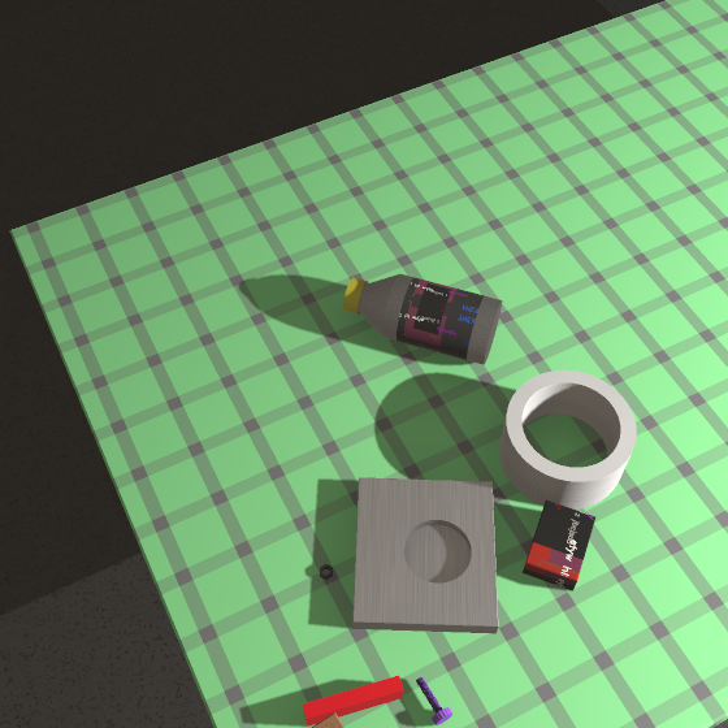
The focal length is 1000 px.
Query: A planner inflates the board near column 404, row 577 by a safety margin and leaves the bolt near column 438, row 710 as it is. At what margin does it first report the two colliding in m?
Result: 0.035 metres
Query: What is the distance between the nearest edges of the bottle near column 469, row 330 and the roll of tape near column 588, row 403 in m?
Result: 0.045 metres
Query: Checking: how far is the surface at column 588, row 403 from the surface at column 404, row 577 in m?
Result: 0.209 metres
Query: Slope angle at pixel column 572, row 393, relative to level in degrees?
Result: 90 deg
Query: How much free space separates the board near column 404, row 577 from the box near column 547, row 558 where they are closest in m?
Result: 0.021 metres
